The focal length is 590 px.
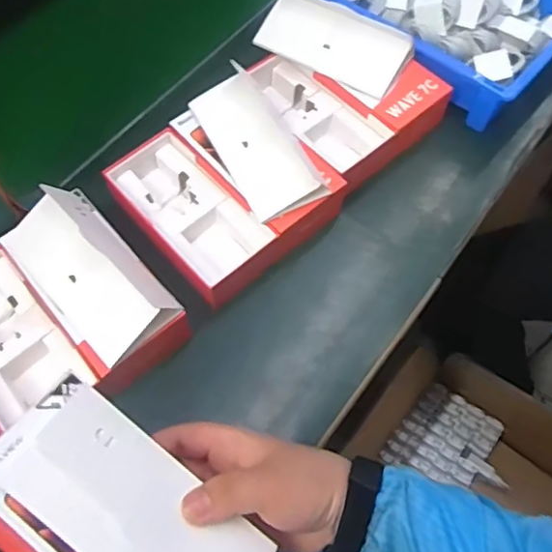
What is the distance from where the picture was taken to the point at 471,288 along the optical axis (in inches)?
39.40

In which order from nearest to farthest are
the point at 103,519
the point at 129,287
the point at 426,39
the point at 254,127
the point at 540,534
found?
the point at 103,519 → the point at 540,534 → the point at 129,287 → the point at 254,127 → the point at 426,39

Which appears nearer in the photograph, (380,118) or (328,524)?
(328,524)

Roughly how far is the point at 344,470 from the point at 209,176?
32.7 centimetres

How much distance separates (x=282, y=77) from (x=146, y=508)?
19.84 inches

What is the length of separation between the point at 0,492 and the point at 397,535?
0.820 feet

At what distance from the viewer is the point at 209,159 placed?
24.07 inches

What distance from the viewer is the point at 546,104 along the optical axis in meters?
0.707

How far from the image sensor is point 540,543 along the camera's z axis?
1.276ft

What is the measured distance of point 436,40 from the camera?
2.251 ft

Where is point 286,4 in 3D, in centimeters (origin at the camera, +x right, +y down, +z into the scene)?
(1.2, -31.8, 67.4)

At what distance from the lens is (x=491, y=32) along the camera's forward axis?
678mm

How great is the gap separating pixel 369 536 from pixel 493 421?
2.665 feet

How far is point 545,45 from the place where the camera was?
0.668 meters

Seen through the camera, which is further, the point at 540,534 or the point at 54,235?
the point at 54,235

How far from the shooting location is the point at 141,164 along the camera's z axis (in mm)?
648

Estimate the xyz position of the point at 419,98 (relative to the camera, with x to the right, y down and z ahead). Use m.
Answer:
(0.158, -0.198, 0.650)

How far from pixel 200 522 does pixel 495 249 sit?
75.9cm

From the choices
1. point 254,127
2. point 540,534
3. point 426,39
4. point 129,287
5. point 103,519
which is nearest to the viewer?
point 103,519

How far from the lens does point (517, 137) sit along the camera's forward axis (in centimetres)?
69.7

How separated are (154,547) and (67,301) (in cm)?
24.3

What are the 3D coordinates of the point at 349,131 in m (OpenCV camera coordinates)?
(0.083, -0.164, 0.664)

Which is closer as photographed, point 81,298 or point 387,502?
point 387,502
